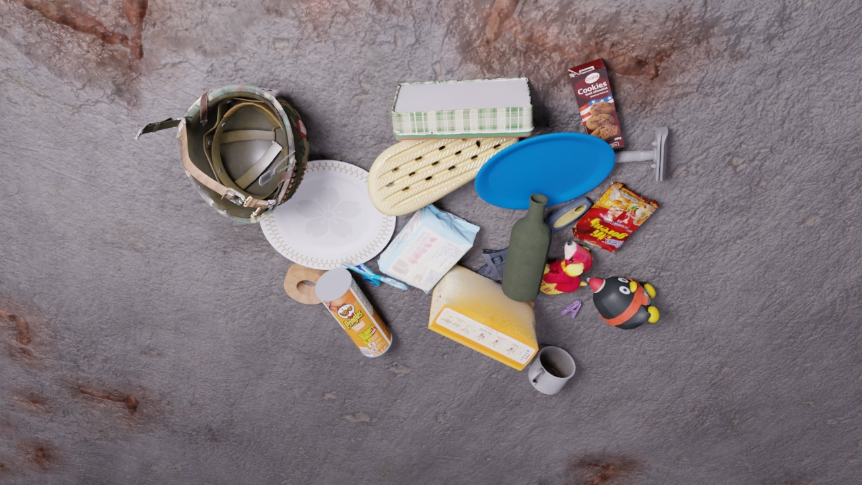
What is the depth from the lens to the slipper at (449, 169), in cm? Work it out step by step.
Edge pixels: (376, 208), (518, 137)
Physical size across the line of sight: about 25.6 cm
Apparent size = sqrt((518 - 376)^2 + (208 - 137)^2) = 159 px
Focal length: about 620 px
Depth = focal length * physical size / apparent size = 620 * 25.6 / 159 = 99.8 cm
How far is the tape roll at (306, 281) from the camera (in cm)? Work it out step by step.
Edge pixels: (285, 291), (320, 300)
Physical size across the line of sight: about 7.2 cm
Apparent size = sqrt((320 - 285)^2 + (300 - 291)^2) = 36 px
Depth = focal length * physical size / apparent size = 620 * 7.2 / 36 = 124.0 cm
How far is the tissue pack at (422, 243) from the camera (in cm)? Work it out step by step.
Edge pixels: (455, 215), (401, 280)
Physical size across the line of sight: about 15.5 cm
Apparent size = sqrt((455 - 401)^2 + (280 - 215)^2) = 85 px
Depth = focal length * physical size / apparent size = 620 * 15.5 / 85 = 113.1 cm
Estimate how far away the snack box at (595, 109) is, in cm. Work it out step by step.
Edge pixels: (590, 61), (614, 149)
Physical size across the line of sight: about 14.0 cm
Apparent size = sqrt((614 - 590)^2 + (149 - 61)^2) = 91 px
Depth = focal length * physical size / apparent size = 620 * 14.0 / 91 = 95.4 cm
